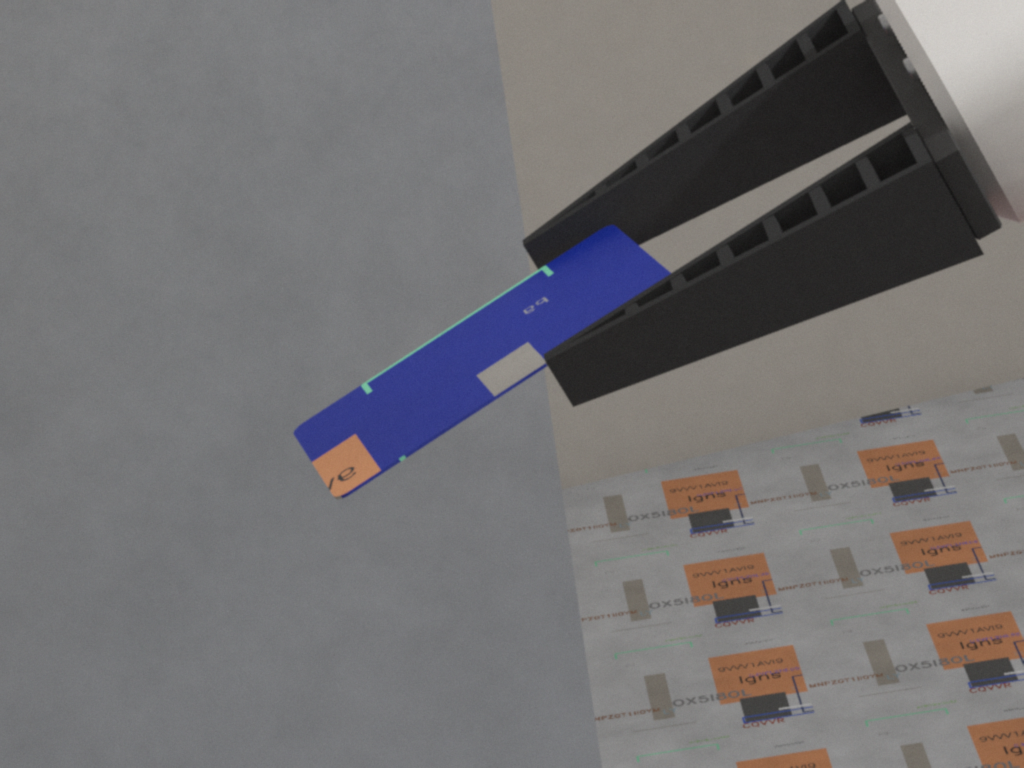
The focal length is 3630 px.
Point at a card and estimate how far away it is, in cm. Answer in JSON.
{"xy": [473, 361], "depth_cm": 79.0}
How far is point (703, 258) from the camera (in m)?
0.746
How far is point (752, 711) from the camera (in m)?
3.014
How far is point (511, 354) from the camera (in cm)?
78.1
